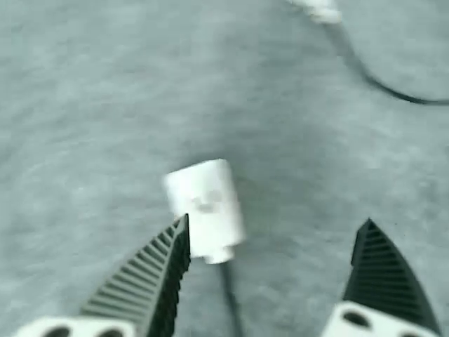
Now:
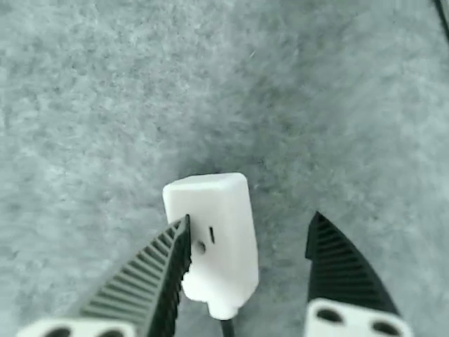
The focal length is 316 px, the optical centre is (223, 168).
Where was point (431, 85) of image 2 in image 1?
[343, 91]
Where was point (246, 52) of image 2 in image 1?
[208, 90]
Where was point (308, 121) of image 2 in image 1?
[259, 129]
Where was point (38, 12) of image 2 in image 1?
[67, 86]
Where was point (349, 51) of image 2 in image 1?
[278, 79]
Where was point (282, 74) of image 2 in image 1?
[235, 100]
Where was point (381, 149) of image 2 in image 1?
[317, 141]
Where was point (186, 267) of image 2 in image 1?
on the gripper
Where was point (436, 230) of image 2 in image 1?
[375, 194]
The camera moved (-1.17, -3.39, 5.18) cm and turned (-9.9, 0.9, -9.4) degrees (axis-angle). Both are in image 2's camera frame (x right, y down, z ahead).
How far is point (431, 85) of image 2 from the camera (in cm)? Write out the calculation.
In image 1: (343, 91)
Lens distortion: small
Corrected for the turn = (343, 91) rotated by (9.9, -0.9, 9.4) degrees = (360, 53)
Shift in x = 360 - 431 = -71 px
Pixels from centre = 360 - 223 = 137 px
Depth = (focal length · move right - pixels from centre · move ahead) / shift = (316 · (-1.17) - 137 · 5.18) / (-71) = (-369.72 - 709.66) / (-71) = -1079.38 / (-71) = 15.2 cm
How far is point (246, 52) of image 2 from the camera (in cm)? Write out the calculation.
In image 1: (208, 90)
Lens distortion: small
Corrected for the turn = (208, 90) rotated by (9.9, -0.9, 9.4) degrees = (220, 27)
Shift in x = 220 - 246 = -26 px
Pixels from centre = 220 - 223 = -3 px
Depth = (focal length · move right - pixels from centre · move ahead) / shift = (316 · (-1.17) - (-3) · 5.18) / (-26) = (-369.72 - (-15.54)) / (-26) = -354.18 / (-26) = 13.6 cm
